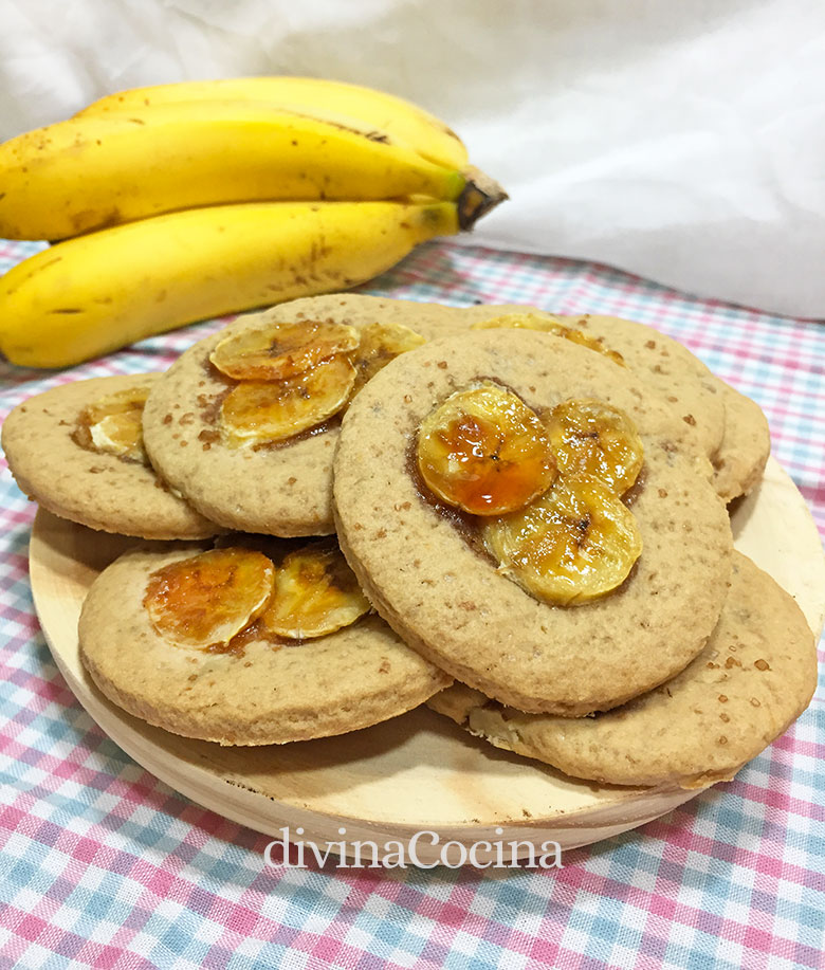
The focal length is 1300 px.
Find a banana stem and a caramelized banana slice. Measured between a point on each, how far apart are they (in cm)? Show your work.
Banana stem: pixel (477, 197), depth ≈ 44.6 cm
Caramelized banana slice: pixel (567, 543), depth ≈ 24.9 cm
Difference across the image ≈ 11.0 cm
Depth difference = 44.6 − 24.9 = 19.7 cm
Distance = √(difference across the image² + depth difference²) = √(11.0² + 19.7²) = 22.6 cm
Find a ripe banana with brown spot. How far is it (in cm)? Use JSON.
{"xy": [311, 105], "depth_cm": 45.1}
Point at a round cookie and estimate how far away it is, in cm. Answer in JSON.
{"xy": [474, 587], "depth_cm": 24.5}
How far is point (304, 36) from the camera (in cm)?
50.2
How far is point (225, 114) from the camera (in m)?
0.41
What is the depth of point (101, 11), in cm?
47.9
